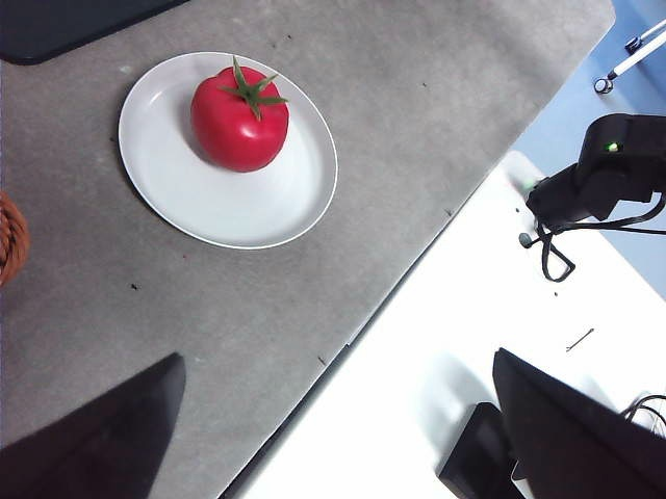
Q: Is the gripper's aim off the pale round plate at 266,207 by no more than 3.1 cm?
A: no
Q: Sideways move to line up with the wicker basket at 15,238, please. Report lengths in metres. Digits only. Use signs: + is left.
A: 0.191
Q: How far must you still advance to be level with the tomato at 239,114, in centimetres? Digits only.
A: 27.1
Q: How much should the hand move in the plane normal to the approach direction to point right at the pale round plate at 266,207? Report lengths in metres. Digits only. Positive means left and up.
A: [0.067, -0.040]
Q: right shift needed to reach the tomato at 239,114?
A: no
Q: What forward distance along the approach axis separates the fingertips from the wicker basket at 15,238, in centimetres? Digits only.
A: 15.7
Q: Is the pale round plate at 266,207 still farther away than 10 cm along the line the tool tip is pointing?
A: yes
